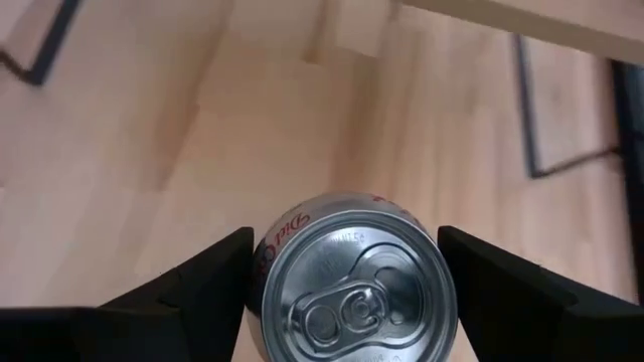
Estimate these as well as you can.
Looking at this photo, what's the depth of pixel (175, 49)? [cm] 25.5 cm
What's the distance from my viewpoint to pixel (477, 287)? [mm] 83 mm
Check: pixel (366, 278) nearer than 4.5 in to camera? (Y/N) Y
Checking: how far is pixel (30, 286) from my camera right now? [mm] 189 mm
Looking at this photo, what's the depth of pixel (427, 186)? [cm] 26.3 cm
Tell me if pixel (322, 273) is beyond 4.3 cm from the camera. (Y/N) Y
